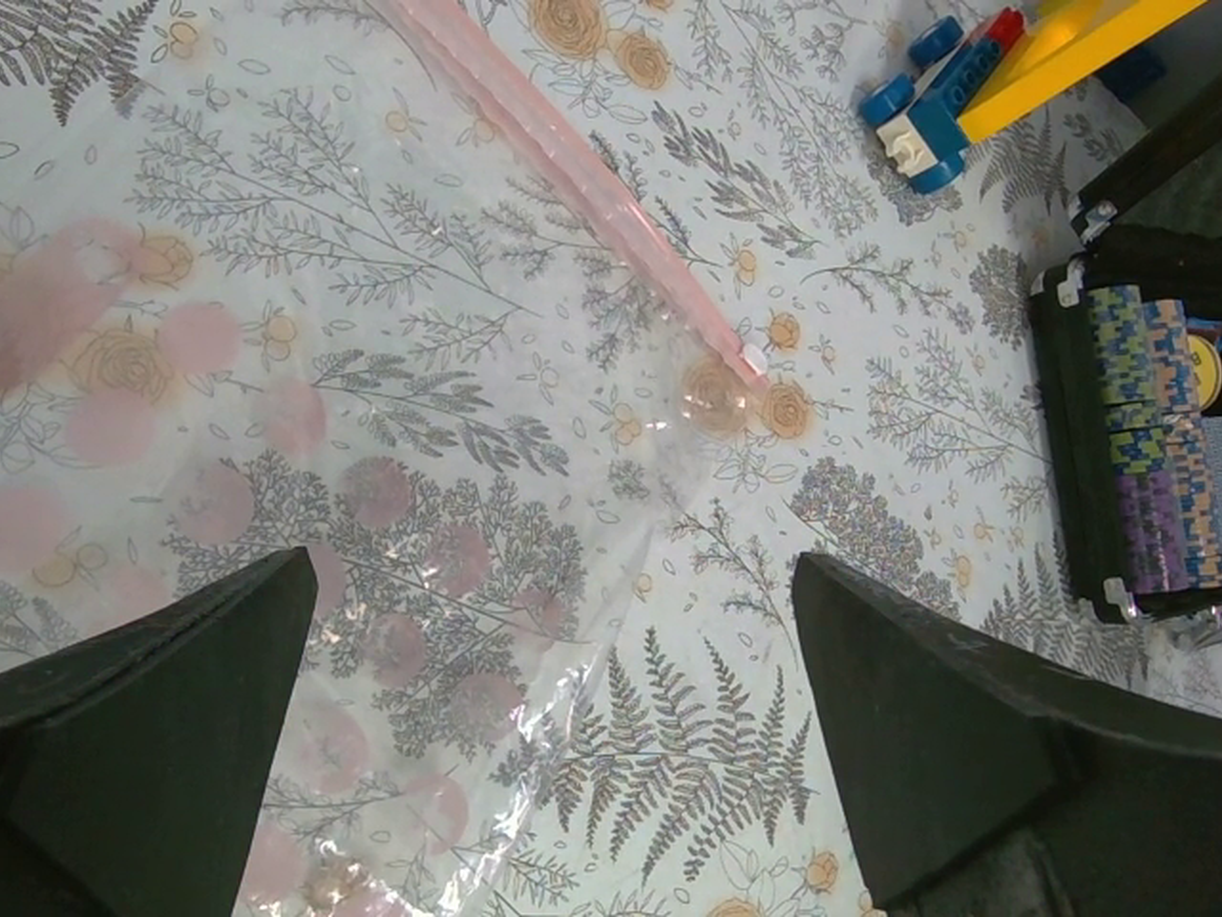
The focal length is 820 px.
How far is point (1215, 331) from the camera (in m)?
0.537
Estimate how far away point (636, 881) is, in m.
0.328
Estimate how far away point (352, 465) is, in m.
0.297
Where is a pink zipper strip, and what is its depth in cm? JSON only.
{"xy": [537, 125], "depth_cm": 35.0}
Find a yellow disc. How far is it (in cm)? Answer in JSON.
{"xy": [1207, 358], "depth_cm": 52.6}
